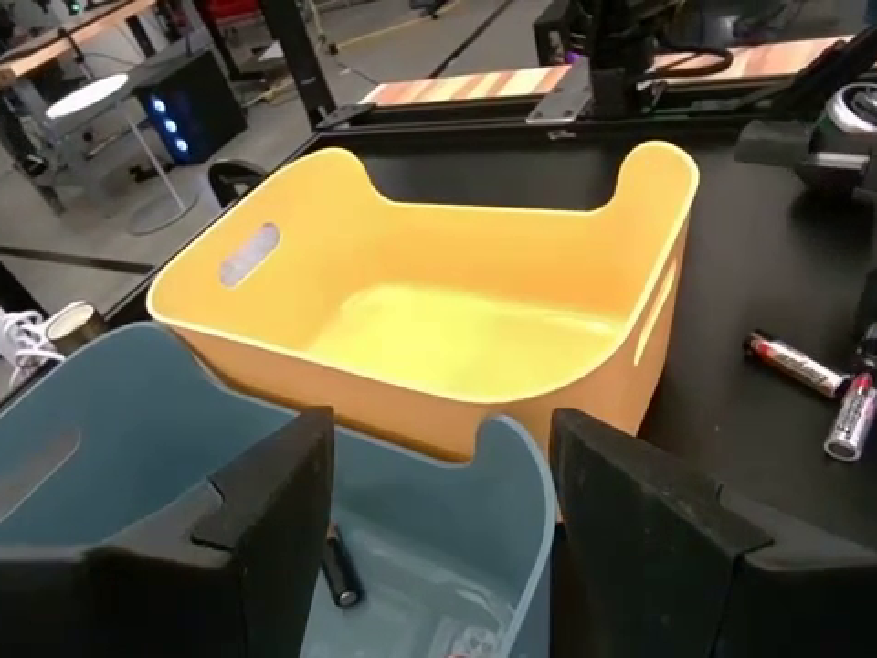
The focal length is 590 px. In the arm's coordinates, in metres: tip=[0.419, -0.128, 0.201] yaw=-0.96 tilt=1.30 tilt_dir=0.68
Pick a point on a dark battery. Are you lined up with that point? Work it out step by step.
Dark battery: pixel (766, 348)
Where the gripper would land if it went straight down: (499, 635)
Error right in the image ≈ 0.161 m
Error up in the image ≈ 0.174 m
Image right, in the arm's axes = (cos(yaw), sin(yaw)) = (cos(-0.96), sin(-0.96)) = (0.574, -0.819)
Image up, in the arm's axes = (-sin(yaw), cos(yaw)) = (0.819, 0.574)
Move = error right × image right + error up × image up = 0.161 × (0.574, -0.819) + 0.174 × (0.819, 0.574) = (0.235, -0.032) m
New position = tip + move = (0.419, -0.128) + (0.235, -0.032) = (0.654, -0.160) m
Length of the move = √(0.235² + (-0.032)²) = 0.237 m
Lined up (within 0.02 m)? 0.237 ≥ 0.02, so no
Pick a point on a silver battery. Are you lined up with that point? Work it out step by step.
Silver battery: pixel (863, 399)
Where the gripper would land if it went straight down: (499, 635)
Error right in the image ≈ 0.183 m
Error up in the image ≈ 0.129 m
Image right, in the arm's axes = (cos(yaw), sin(yaw)) = (cos(-0.96), sin(-0.96)) = (0.574, -0.819)
Image up, in the arm's axes = (-sin(yaw), cos(yaw)) = (0.819, 0.574)
Move = error right × image right + error up × image up = 0.183 × (0.574, -0.819) + 0.129 × (0.819, 0.574) = (0.211, -0.076) m
New position = tip + move = (0.419, -0.128) + (0.211, -0.076) = (0.630, -0.204) m
Length of the move = √(0.211² + (-0.076)²) = 0.224 m
Lined up (within 0.02 m)? 0.224 ≥ 0.02, so no
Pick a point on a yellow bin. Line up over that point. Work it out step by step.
Yellow bin: pixel (428, 317)
Where the gripper would land if it went straight down: (499, 635)
Error right in the image ≈ -0.022 m
Error up in the image ≈ 0.283 m
Image right, in the arm's axes = (cos(yaw), sin(yaw)) = (cos(-0.96), sin(-0.96)) = (0.574, -0.819)
Image up, in the arm's axes = (-sin(yaw), cos(yaw)) = (0.819, 0.574)
Move = error right × image right + error up × image up = -0.022 × (0.574, -0.819) + 0.283 × (0.819, 0.574) = (0.219, 0.180) m
New position = tip + move = (0.419, -0.128) + (0.219, 0.180) = (0.638, 0.052) m
Length of the move = √(0.219² + 0.180²) = 0.283 m
Lined up before the move (within 0.02 m)? 0.283 ≥ 0.02, so no
